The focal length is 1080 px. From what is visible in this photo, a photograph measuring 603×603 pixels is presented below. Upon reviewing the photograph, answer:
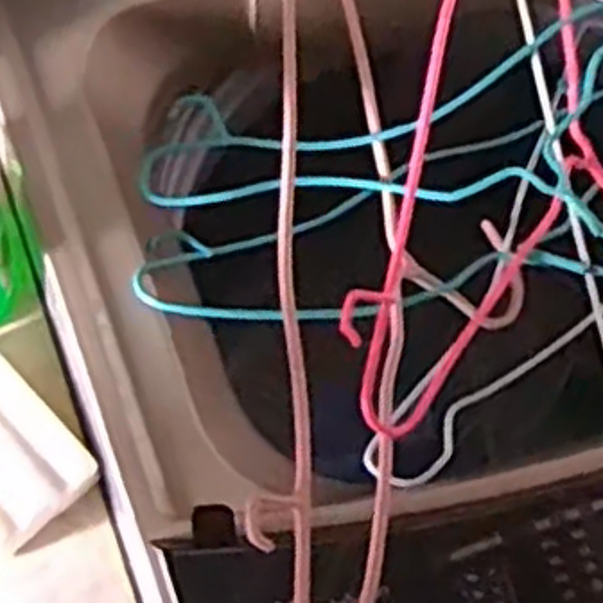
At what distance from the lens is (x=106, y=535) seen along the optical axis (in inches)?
20.74

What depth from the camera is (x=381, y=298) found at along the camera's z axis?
0.486 m

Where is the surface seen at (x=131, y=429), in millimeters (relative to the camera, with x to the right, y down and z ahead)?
(-82, 62, 514)

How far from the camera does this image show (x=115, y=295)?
1.733ft

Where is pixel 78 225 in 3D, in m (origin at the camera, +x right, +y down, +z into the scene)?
(-0.111, -0.038, 0.533)

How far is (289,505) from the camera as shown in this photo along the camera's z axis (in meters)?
0.422

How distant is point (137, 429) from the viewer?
51.5 cm

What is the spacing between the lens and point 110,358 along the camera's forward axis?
523 mm

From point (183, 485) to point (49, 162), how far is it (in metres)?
0.177

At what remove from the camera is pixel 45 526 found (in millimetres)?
536

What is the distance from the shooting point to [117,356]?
524 millimetres

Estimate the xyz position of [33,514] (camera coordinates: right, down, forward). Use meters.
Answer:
(-0.129, 0.102, 0.504)

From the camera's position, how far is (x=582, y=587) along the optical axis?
1.630ft
